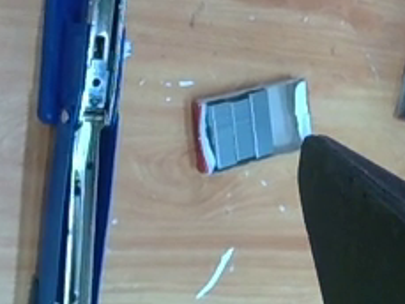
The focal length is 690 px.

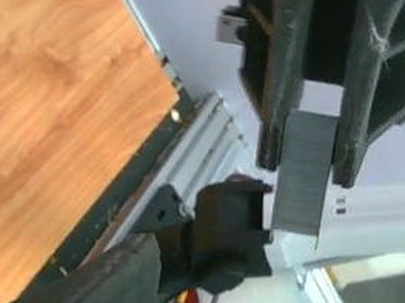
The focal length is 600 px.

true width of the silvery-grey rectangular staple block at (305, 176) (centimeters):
1.2
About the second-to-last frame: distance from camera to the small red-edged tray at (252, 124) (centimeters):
37.1
